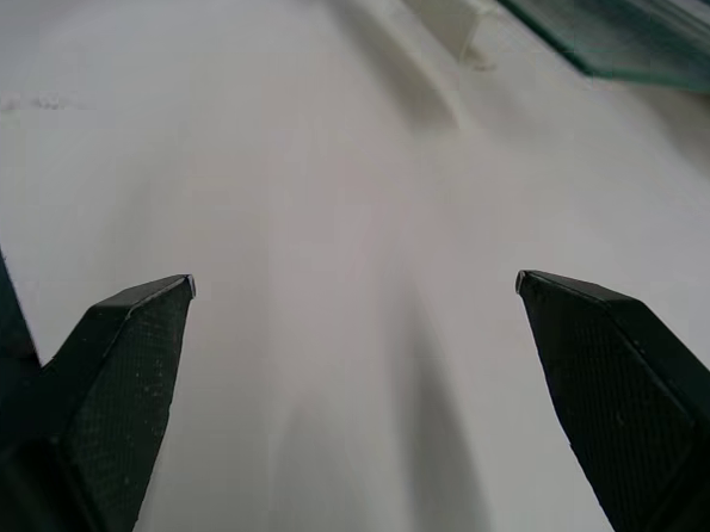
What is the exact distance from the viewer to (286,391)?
127mm

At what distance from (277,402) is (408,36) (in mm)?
216

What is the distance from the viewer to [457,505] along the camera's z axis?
0.115 metres

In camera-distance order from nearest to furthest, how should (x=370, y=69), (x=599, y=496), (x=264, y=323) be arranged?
(x=599, y=496), (x=264, y=323), (x=370, y=69)

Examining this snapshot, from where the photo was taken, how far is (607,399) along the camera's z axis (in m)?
0.072

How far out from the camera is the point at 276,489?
0.111 m

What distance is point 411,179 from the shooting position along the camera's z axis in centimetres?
18.9

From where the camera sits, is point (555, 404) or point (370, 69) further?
point (370, 69)

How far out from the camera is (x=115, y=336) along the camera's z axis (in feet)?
0.216

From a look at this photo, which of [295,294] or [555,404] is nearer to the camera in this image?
[555,404]

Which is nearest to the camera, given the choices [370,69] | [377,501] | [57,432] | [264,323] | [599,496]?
[57,432]

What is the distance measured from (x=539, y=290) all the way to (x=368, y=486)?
0.063 metres

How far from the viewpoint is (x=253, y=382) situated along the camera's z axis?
0.126 meters

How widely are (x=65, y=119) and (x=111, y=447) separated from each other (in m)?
0.177

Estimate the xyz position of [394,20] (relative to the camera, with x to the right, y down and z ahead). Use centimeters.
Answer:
(2.3, -14.1, 26.8)

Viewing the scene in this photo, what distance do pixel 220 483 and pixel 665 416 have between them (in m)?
0.091

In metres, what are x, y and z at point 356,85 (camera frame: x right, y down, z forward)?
(0.001, -0.088, 0.227)

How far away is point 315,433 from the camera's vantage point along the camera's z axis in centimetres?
12.1

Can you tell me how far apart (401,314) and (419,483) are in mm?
50

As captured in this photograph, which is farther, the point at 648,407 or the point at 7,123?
the point at 7,123

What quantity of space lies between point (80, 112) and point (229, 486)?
16.8 centimetres

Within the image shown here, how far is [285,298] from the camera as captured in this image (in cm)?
14.6

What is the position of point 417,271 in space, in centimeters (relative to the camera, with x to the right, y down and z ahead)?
(2.1, 0.2, 15.9)
